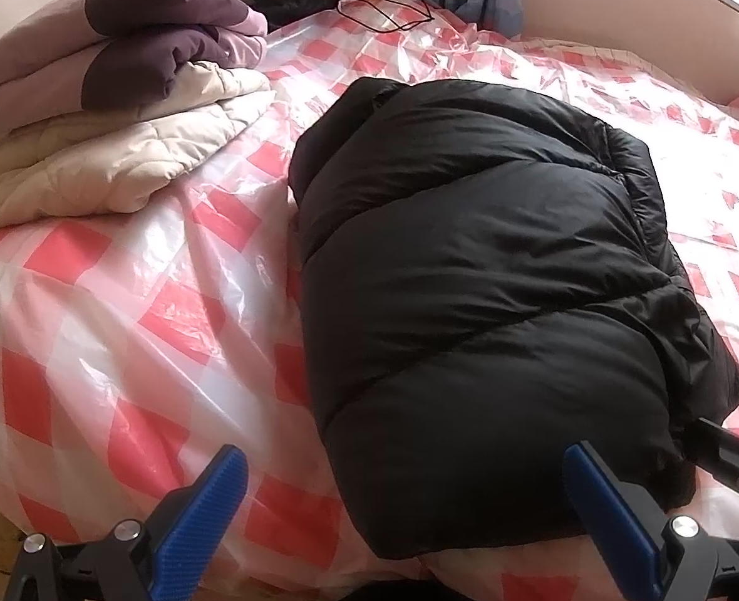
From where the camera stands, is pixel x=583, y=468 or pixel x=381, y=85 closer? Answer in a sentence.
When pixel x=583, y=468 and pixel x=381, y=85 are compared by distance to the camera, the closer is pixel x=583, y=468.
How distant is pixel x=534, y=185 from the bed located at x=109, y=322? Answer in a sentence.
Measured in 3D, the distance from the bed located at x=109, y=322 to pixel x=534, y=185 is 26.1 cm.
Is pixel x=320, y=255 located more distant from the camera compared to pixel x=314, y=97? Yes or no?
no
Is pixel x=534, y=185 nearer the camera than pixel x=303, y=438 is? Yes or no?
yes
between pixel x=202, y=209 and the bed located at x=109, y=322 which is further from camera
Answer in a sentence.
For pixel x=202, y=209 versus the bed located at x=109, y=322, the deeper object is pixel x=202, y=209.
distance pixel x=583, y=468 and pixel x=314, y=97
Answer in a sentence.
The real-world distance between pixel x=583, y=468 and pixel x=314, y=97 is approximately 55.8 cm.
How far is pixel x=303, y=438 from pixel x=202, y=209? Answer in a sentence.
Measured in 3D, the distance from pixel x=303, y=438 to pixel x=202, y=209 is 19.4 cm.
